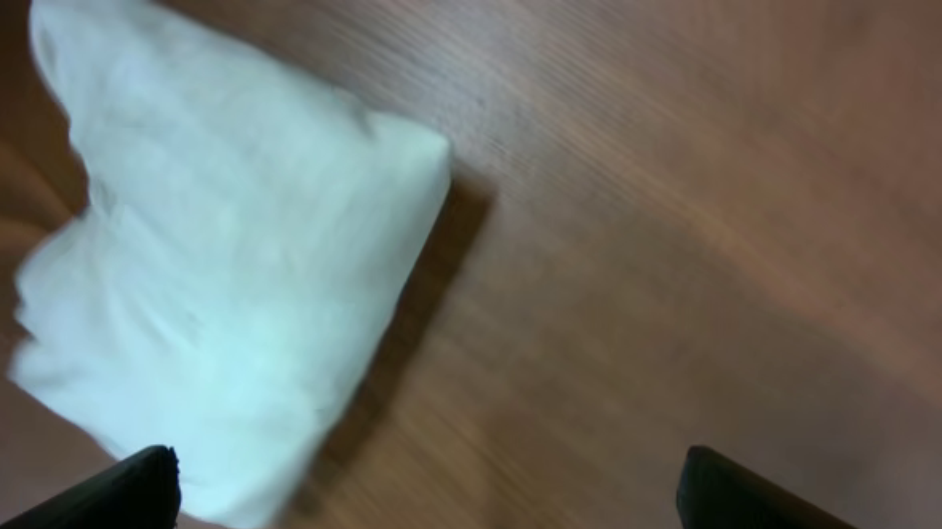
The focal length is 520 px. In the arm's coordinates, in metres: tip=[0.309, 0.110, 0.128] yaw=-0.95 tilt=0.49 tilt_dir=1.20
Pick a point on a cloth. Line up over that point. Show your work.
Cloth: at (224, 274)
Where the gripper would land: (520, 351)
Error right in the picture ≈ -0.100 m
Error up in the picture ≈ 0.034 m
Picture right, in the arm's axes = (cos(yaw), sin(yaw)) = (cos(-0.95), sin(-0.95)) = (0.582, -0.813)
Picture up, in the arm's axes = (-sin(yaw), cos(yaw)) = (0.813, 0.582)
Move = error right * picture right + error up * picture up = -0.100 * (0.582, -0.813) + 0.034 * (0.813, 0.582) = (-0.031, 0.101) m
New position = tip + move = (0.309, 0.110) + (-0.031, 0.101) = (0.278, 0.211) m
Distance to move = sqrt((-0.031)^2 + 0.101^2) = 0.106 m
Lined up already (within 0.02 m)? 0.106 >= 0.02, so no
